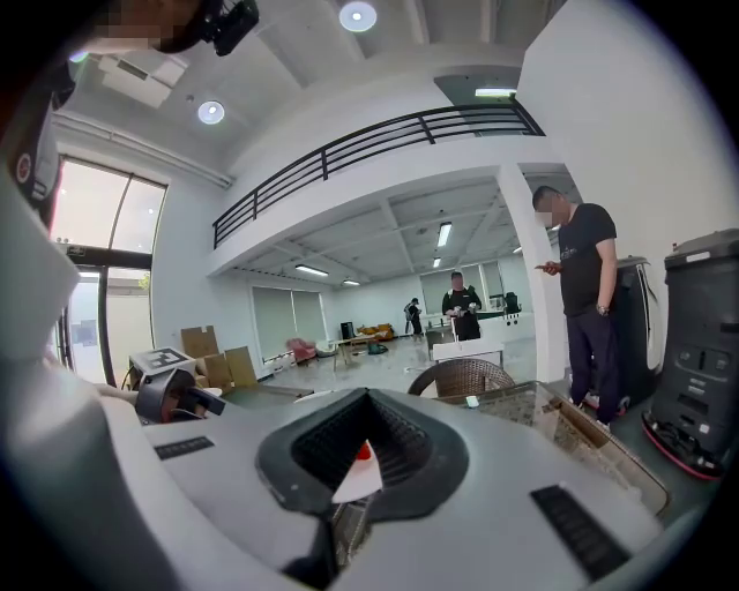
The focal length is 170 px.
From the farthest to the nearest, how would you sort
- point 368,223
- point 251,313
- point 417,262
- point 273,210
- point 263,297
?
point 417,262, point 263,297, point 251,313, point 368,223, point 273,210

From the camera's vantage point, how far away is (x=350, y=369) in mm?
3650

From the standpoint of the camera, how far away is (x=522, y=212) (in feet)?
4.028

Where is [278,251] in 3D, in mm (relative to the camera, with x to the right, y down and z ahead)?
(-1739, -955, 2969)

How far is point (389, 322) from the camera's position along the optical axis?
512.1 cm

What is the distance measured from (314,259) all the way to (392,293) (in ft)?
7.967

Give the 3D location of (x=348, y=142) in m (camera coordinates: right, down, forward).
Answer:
(-0.330, -2.228, 1.921)

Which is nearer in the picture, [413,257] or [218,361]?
[218,361]

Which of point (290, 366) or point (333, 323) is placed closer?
point (290, 366)

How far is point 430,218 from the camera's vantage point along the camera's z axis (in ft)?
9.026

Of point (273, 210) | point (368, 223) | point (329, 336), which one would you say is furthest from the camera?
point (329, 336)

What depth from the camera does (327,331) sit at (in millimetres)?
5488

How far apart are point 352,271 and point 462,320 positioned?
3.281 metres

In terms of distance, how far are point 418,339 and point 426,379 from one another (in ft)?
13.914

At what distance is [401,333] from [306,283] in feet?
11.015

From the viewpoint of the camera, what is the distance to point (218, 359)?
2274mm

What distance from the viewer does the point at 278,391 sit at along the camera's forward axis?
241.5 cm

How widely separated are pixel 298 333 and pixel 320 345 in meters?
0.781

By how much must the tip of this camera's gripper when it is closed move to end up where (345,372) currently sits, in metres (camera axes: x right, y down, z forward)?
(-0.543, 1.437, 3.418)

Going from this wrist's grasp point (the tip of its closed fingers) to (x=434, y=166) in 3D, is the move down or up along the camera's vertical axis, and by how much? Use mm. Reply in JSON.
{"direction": "up", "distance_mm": 1431}

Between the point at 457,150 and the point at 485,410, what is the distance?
2209mm

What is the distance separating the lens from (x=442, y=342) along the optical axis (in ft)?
11.228

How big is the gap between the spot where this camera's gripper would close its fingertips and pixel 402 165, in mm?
2096

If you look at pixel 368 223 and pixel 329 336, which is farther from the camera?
pixel 329 336

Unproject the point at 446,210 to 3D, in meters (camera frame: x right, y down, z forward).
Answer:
(1.244, -1.530, 2.591)

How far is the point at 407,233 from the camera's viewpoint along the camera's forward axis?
3.270 m

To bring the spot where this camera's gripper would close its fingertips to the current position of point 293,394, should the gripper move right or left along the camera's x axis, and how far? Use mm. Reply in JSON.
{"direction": "left", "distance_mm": 1151}
